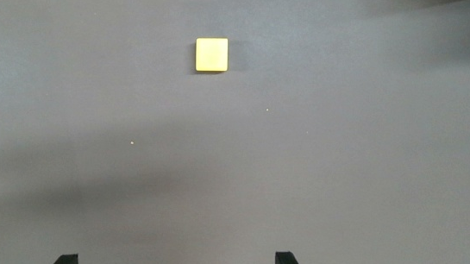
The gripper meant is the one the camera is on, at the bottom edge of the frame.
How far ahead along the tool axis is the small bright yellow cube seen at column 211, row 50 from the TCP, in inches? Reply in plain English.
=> The remaining forward travel before the fingers are even with the small bright yellow cube seen at column 211, row 50 is 15.0 in.
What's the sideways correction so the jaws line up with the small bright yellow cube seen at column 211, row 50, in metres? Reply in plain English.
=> The lateral offset of the small bright yellow cube seen at column 211, row 50 from the gripper fingertips is 0.033 m right.
